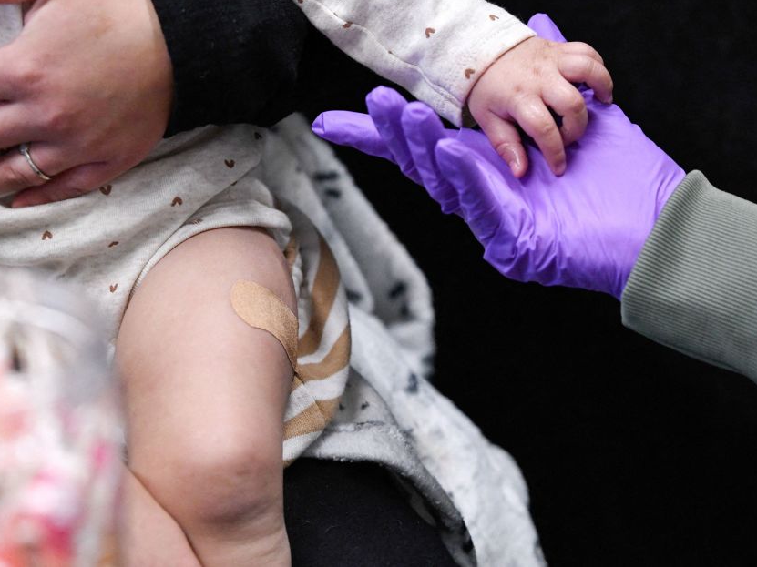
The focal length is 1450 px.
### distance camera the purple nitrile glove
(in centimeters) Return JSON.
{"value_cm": 73.0}

